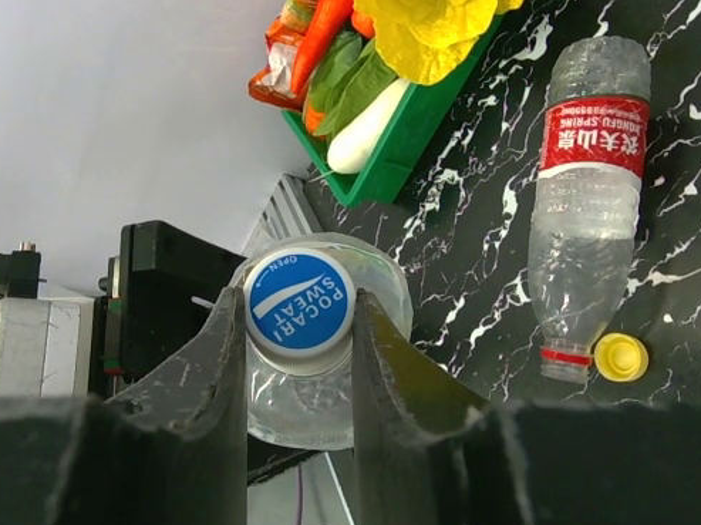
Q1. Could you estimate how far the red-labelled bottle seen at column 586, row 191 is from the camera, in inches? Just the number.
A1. 14.0

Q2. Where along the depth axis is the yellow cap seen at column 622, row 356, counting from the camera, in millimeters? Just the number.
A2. 362

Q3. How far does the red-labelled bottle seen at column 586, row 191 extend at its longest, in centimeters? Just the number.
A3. 22.5

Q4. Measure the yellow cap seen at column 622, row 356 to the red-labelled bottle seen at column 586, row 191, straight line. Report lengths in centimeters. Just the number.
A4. 11.1

